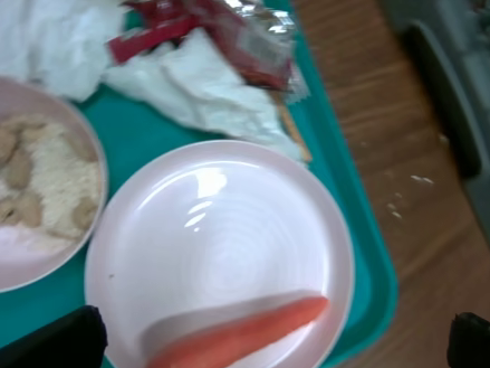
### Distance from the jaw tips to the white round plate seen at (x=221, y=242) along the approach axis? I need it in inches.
Approximately 6.2 in.

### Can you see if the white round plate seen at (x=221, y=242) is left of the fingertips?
Yes.

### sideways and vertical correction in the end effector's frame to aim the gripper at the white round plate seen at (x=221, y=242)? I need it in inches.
1.6 in left / 3.0 in down.

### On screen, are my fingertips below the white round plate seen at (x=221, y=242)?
Yes.

